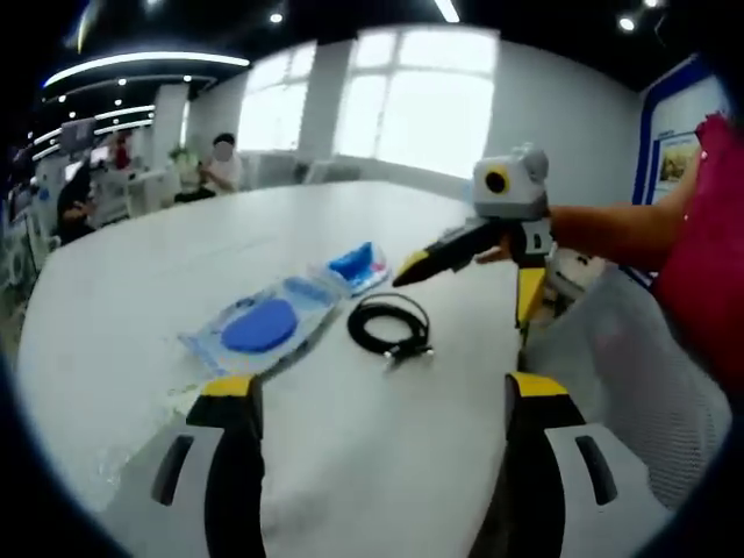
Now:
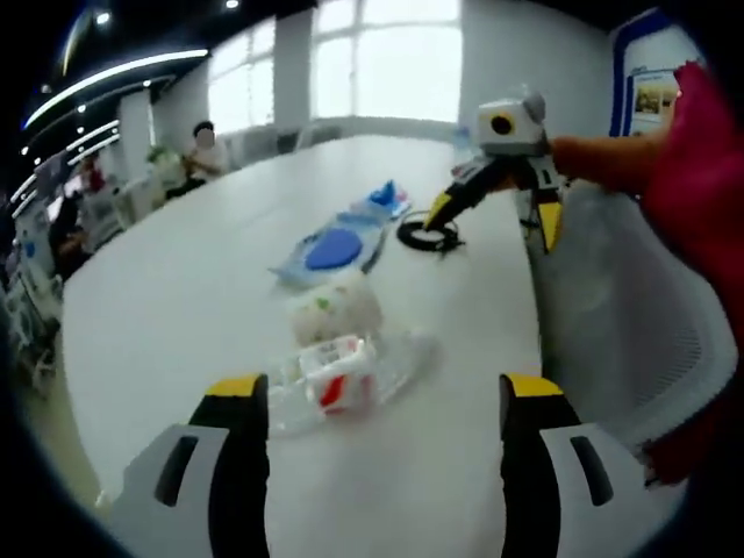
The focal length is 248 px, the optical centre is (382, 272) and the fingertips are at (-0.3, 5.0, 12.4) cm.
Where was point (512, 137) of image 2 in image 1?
[505, 197]
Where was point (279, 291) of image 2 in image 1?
[184, 364]
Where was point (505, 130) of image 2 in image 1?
[498, 188]
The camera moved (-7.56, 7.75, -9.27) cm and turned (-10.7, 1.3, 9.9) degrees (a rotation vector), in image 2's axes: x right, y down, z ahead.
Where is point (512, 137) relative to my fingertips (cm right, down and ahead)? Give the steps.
In image 1: (505, 197)
Lens distortion: too large to triangulate
Estimated depth: about 21.0 cm
Right of the camera: about 14.0 cm
Down from the camera: about -14.5 cm
From the fingertips = (right, down, depth) - fingertips = (14.0, -14.5, 21.0) - (-0.3, 5.0, 12.4) = (14.3, -19.5, 8.6) cm
Is that point where the fingertips would close? no
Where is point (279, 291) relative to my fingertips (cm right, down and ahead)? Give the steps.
In image 1: (184, 364)
Lens distortion: too large to triangulate
Estimated depth: about 31.3 cm
Right of the camera: about -13.8 cm
Down from the camera: about 2.5 cm
From the fingertips = (right, down, depth) - fingertips = (-13.8, 2.5, 31.3) - (-0.3, 5.0, 12.4) = (-13.5, -2.5, 18.9) cm
Is that point where the fingertips would close? no
